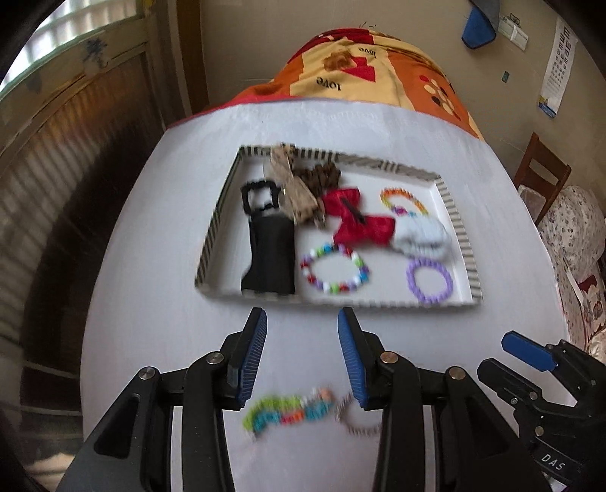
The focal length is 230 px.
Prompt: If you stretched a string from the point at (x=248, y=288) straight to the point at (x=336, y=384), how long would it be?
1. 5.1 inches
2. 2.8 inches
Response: 1.

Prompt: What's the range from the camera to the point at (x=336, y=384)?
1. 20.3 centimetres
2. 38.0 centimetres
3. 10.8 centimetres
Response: 1.

